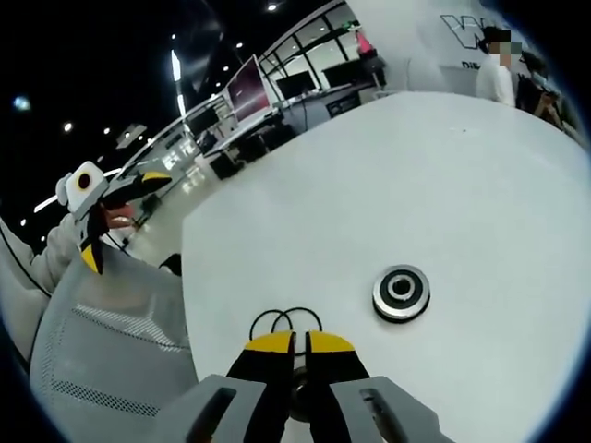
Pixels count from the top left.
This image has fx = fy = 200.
Tell me how far it is between the surface at (202, 79) and the surface at (204, 124). Use mm. Just the number.
2723
Estimate the camera's range to the surface at (416, 289). Use mm. Just the number.
111
what is distance of the surface at (247, 278) to the camera
Use mm. Just the number.
217
How far is the surface at (420, 176) located from the surface at (247, 278), in mm? Just the number.
256
